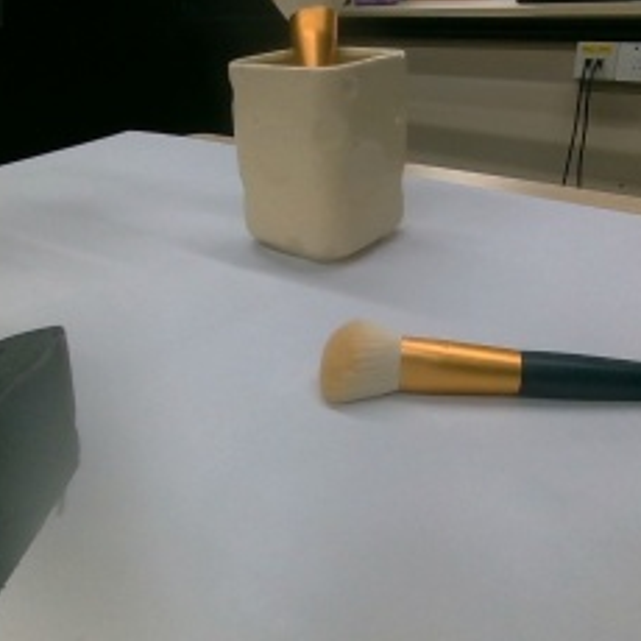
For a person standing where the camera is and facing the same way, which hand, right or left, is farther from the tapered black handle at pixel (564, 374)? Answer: left
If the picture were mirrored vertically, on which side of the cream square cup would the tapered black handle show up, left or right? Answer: right
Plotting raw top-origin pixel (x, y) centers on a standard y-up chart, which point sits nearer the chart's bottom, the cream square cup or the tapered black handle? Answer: the cream square cup
